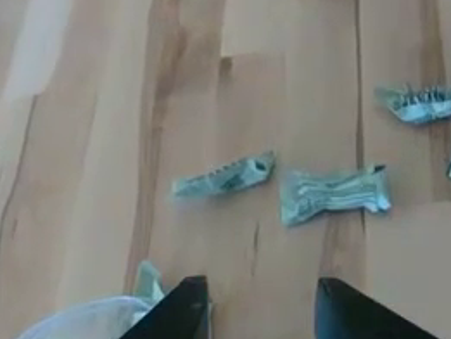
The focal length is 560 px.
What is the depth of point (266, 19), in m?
0.355
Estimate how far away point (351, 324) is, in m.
0.084
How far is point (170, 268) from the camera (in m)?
0.304
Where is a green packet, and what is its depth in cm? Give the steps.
Position in the image: (351, 189)
Edges: (281, 199), (388, 192)
Size in the image = √((388 - 281)² + (199 - 192)²) = 107 px
Physical size ≈ 5.4 cm
Distance from the camera = focal length × physical size / size in the image = 560 × 5.4 / 107 = 28.3 cm
